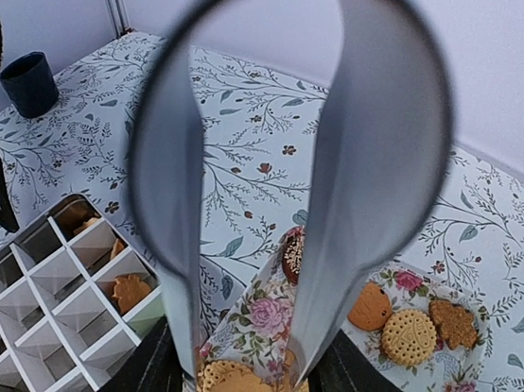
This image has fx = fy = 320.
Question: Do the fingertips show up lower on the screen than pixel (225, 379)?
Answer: No.

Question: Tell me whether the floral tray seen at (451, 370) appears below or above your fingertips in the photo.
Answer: Below.

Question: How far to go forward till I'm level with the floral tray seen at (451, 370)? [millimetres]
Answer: 34 mm.

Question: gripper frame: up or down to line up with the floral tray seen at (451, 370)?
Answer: Down.

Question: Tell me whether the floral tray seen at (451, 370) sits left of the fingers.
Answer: No.

